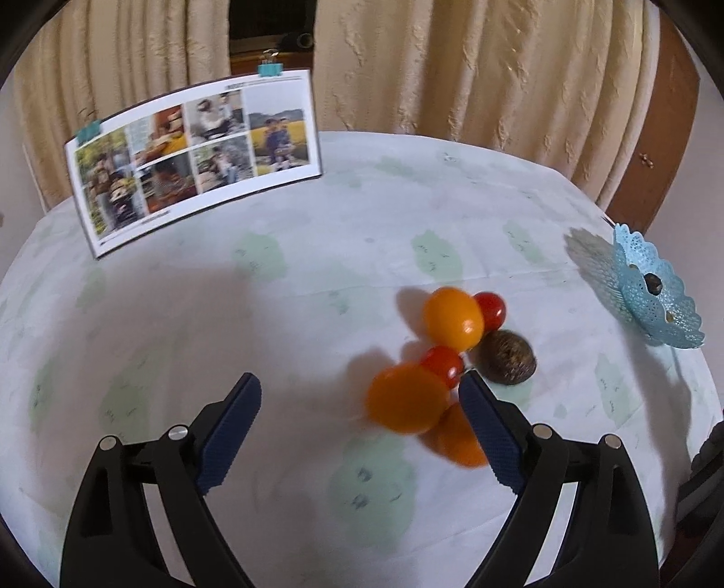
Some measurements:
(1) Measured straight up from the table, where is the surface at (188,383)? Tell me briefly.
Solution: It's 0.0 centimeters up.
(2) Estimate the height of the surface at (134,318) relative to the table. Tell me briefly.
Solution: Its height is 0.0 centimeters.
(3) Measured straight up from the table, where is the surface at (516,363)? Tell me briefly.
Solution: Its height is 1.9 centimeters.
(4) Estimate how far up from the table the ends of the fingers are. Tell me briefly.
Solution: I'd estimate 3.0 centimeters.
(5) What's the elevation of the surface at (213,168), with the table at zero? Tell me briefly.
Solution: It's 4.0 centimeters up.
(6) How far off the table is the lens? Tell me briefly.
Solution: It's 15.2 centimeters up.
